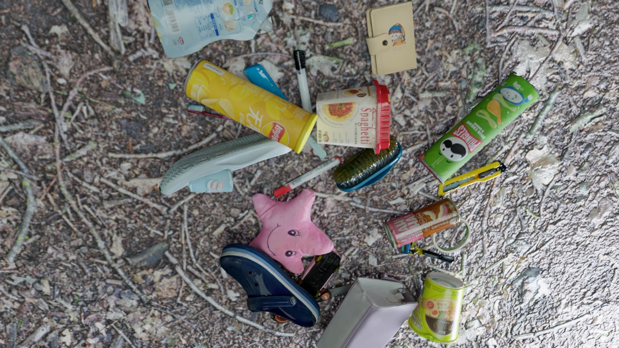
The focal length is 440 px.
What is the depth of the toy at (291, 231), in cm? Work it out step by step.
Opposite edges: (249, 245), (333, 245)
Real size across the view ≈ 16.3 cm
Apparent size = 333 − 249 = 84 px
Distance from the camera = focal length × real size ÷ apparent size = 440 × 16.3 ÷ 84 = 85.4 cm
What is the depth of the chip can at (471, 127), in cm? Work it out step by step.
Opposite edges: (430, 172), (529, 82)
Real size across the view ≈ 25.3 cm
Apparent size = √((529 − 430)² + (172 − 82)²) = 134 px
Distance from the camera = focal length × real size ÷ apparent size = 440 × 25.3 ÷ 134 = 83.1 cm
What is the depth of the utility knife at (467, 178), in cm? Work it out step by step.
Opposite edges: (437, 192), (505, 165)
Real size across the view ≈ 15.0 cm
Apparent size = √((505 − 437)² + (192 − 165)²) = 73 px
Distance from the camera = focal length × real size ÷ apparent size = 440 × 15.0 ÷ 73 = 90.4 cm
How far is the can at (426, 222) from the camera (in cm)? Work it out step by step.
Opposite edges: (387, 237), (457, 209)
Real size across the view ≈ 15.4 cm
Apparent size = √((457 − 387)² + (237 − 209)²) = 75 px
Distance from the camera = focal length × real size ÷ apparent size = 440 × 15.4 ÷ 75 = 90.3 cm
